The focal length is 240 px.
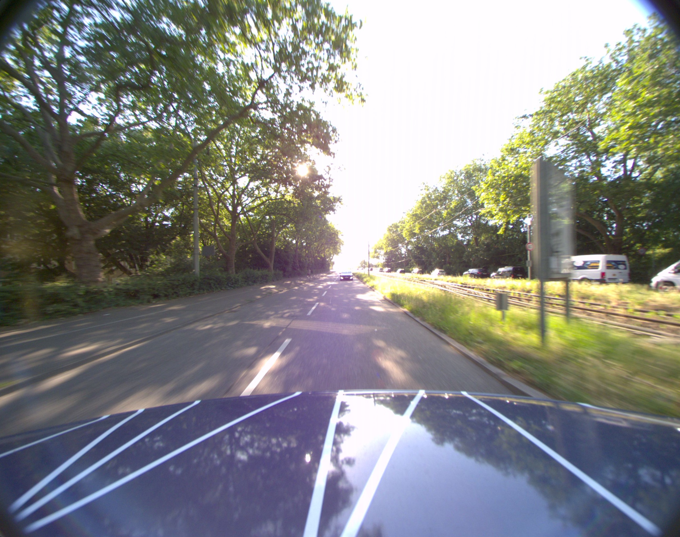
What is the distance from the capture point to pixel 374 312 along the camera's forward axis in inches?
360

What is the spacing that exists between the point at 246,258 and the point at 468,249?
1553 inches

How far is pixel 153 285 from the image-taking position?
12006mm

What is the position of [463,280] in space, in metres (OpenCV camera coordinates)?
(11.75, 0.91, 22.87)

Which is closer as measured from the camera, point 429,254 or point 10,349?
point 10,349

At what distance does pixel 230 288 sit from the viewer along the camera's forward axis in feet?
63.9

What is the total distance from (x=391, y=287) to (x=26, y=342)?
14.4m

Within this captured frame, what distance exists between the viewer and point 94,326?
7595 millimetres

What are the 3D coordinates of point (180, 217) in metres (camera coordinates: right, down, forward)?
(-15.82, -5.27, 23.53)

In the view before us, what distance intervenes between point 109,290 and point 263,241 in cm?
2631

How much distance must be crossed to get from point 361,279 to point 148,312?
24.1 m

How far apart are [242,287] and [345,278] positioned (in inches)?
633

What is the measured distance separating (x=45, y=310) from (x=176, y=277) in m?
6.27

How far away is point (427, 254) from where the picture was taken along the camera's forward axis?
64338 millimetres

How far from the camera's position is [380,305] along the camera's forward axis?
11.0 meters

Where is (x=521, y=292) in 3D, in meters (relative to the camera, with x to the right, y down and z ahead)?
(11.33, 1.34, 15.03)

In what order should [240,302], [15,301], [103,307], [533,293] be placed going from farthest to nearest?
[533,293] → [240,302] → [103,307] → [15,301]

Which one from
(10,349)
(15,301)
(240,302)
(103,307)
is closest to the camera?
(10,349)

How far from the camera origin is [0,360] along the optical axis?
15.5ft

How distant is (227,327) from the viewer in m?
7.66

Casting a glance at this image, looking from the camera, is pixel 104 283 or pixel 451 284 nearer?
pixel 104 283

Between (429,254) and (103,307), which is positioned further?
(429,254)

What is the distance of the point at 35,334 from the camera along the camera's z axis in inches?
259
